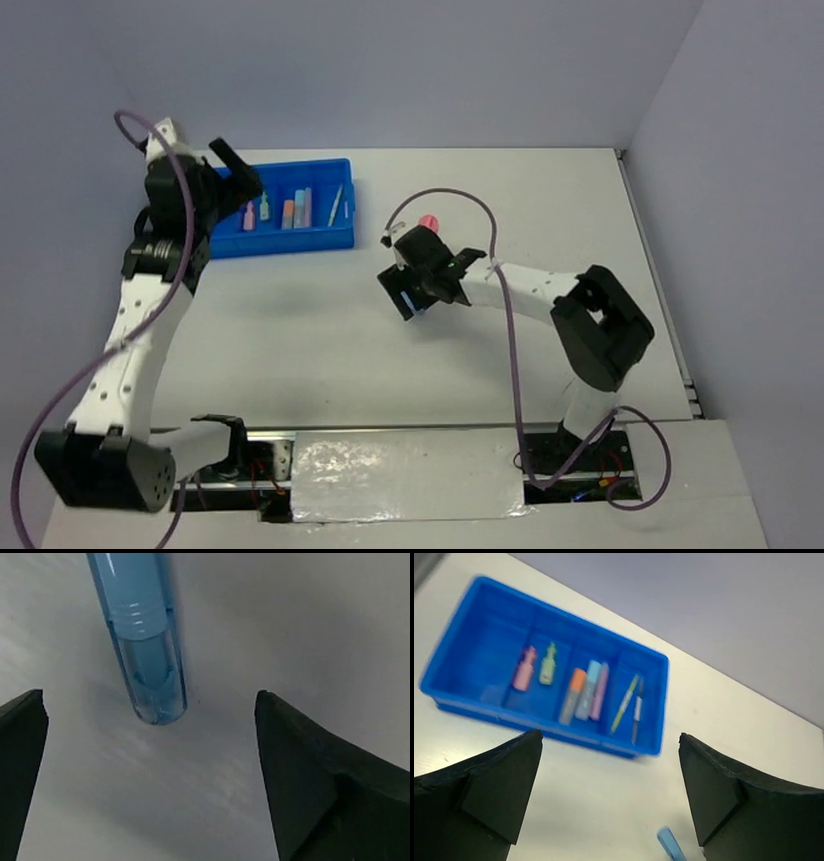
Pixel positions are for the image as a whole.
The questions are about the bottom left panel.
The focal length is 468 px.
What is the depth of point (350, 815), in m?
0.073
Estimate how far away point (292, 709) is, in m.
0.125
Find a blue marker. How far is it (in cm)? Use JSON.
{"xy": [137, 597], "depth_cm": 16.0}
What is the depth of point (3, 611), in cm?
17.5
